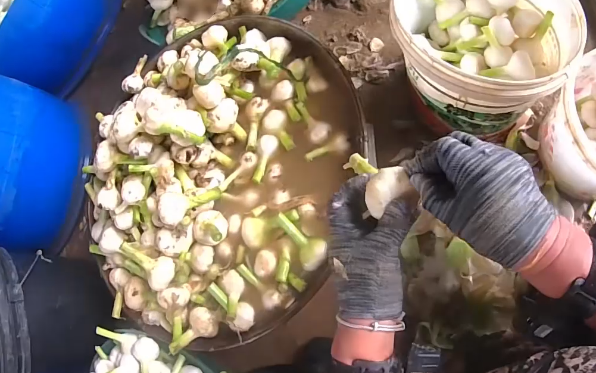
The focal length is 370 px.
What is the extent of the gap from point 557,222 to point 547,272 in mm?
47

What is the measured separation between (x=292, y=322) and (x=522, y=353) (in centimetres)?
58.1

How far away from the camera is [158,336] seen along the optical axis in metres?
0.671

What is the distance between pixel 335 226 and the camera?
0.333 meters

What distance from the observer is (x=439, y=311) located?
0.583m

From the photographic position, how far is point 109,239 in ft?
2.095

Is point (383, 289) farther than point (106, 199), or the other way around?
point (106, 199)

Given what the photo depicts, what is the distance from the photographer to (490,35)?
1.639 feet

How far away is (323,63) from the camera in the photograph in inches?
24.00

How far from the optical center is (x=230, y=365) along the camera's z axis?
30.79 inches

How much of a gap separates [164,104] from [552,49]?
2.127 ft

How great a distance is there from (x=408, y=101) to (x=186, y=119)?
0.445 m

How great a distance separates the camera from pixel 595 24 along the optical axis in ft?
2.087

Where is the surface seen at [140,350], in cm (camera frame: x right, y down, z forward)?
(-31.8, 28.4, 60.4)

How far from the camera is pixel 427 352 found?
296 mm

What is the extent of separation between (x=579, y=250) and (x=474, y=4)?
49.4 cm

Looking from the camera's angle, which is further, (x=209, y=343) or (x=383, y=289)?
(x=209, y=343)

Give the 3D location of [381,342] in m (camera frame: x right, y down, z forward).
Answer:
(0.072, 0.139, 0.299)

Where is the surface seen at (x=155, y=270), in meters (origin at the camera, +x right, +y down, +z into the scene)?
(-0.246, 0.127, 0.575)

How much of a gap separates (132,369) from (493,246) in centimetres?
67.3
